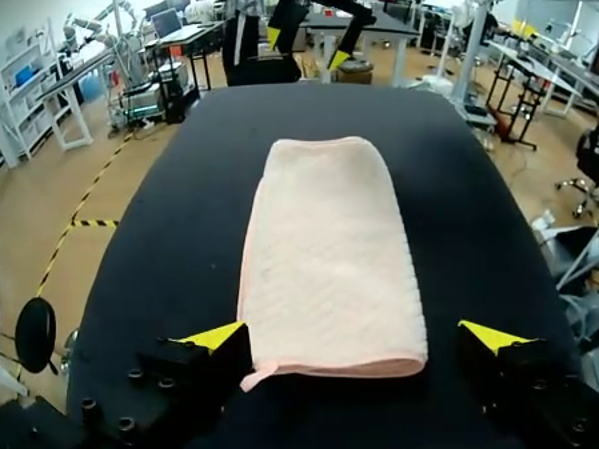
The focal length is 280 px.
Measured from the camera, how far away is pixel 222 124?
567 millimetres

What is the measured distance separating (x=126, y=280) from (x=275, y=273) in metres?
0.216

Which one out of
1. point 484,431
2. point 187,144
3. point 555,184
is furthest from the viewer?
point 555,184

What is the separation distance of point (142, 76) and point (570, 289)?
3155 millimetres

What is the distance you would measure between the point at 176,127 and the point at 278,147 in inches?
74.72

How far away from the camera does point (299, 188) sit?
373mm

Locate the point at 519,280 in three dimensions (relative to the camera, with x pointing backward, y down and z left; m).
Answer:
(-0.285, 0.078, -0.286)

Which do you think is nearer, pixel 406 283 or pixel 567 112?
pixel 406 283

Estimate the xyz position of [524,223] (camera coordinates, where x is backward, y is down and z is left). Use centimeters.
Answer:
(-34.7, 0.0, -35.7)

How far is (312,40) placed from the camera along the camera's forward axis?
9.649ft

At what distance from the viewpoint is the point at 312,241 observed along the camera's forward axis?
12.45 inches

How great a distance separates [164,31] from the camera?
1.613 metres

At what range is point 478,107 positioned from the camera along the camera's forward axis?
178.3 cm

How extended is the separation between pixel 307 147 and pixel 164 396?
0.398m

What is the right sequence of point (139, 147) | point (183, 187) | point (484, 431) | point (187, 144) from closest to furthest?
point (484, 431), point (183, 187), point (187, 144), point (139, 147)

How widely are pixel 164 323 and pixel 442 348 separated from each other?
1.009ft

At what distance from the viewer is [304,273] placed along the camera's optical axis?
0.946 ft

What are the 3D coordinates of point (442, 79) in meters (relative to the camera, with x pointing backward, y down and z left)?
(-2.294, -1.476, -1.374)

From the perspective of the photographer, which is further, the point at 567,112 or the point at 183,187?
the point at 567,112

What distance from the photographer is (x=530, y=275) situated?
0.942 ft

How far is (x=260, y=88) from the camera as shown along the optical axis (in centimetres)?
69.0

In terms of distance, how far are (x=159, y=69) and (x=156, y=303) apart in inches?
98.41
